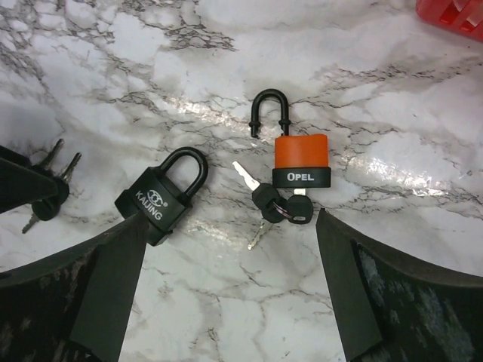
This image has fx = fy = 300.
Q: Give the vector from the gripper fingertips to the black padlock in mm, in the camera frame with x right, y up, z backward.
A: (-72, 8, -107)
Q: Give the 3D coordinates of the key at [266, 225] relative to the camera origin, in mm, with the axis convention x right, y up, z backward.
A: (20, -38, -262)
